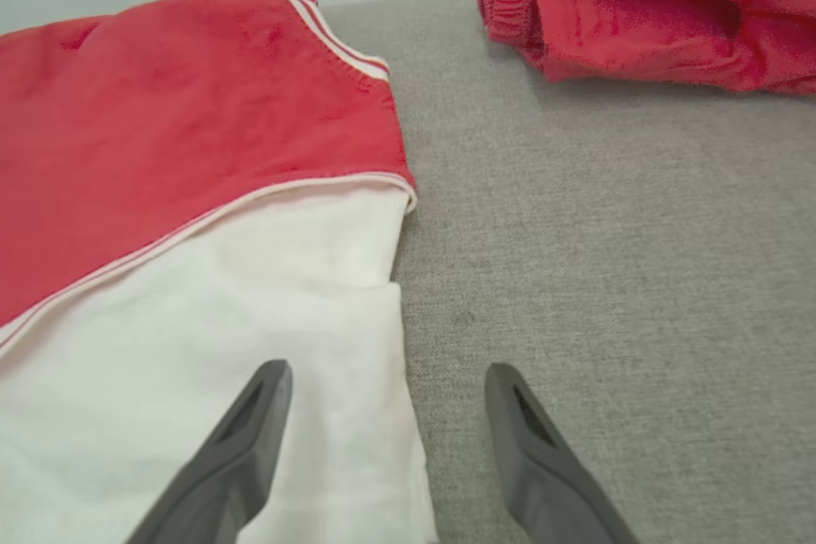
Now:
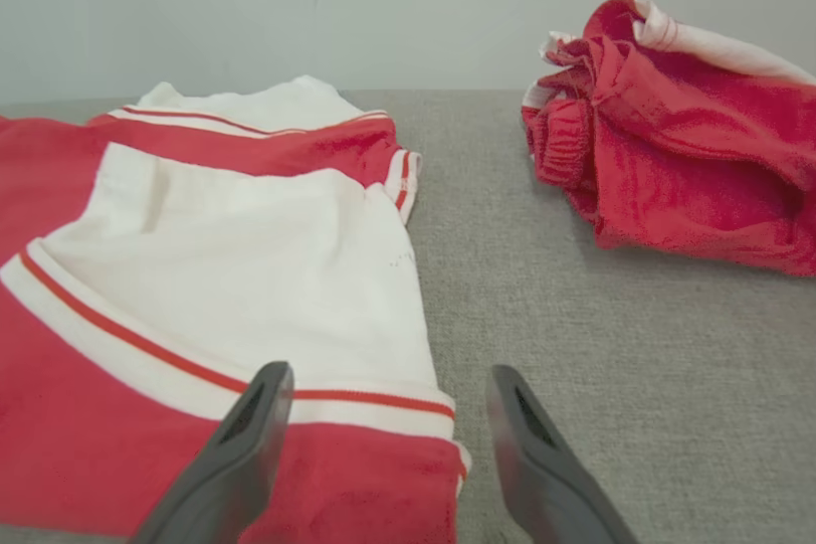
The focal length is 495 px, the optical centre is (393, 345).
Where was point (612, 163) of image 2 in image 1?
[554, 0]
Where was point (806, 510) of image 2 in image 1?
[754, 267]
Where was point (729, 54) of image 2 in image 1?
out of view
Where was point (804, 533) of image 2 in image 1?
[752, 284]
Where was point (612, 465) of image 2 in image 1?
[569, 251]
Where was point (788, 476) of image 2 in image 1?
[736, 243]
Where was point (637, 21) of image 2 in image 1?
out of view
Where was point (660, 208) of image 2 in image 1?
[604, 36]
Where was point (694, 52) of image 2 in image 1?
out of view
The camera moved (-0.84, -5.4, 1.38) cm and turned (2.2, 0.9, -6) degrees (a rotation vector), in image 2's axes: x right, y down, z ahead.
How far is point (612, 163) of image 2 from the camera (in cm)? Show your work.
In image 1: (554, 0)
Lens distortion: small
With the camera's turn undone = (554, 0) rotated by (-2.2, -0.9, 6) degrees = (575, 47)
Shift in y = 47 − 163 = -116 px
Pixels from centre = 47 − 345 = -298 px
Depth = (focal length × move down − pixels from centre × move ahead) ÷ shift = (495 × (-5.4) − (-298) × 1.38) ÷ (-116) = (-2673 − (-411.24)) ÷ (-116) = -2261.76 ÷ (-116) = 19.5 cm
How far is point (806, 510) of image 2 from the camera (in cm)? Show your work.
In image 1: (754, 267)
Lens distortion: too large to triangulate
Depth by eye ≈ 13.8 cm
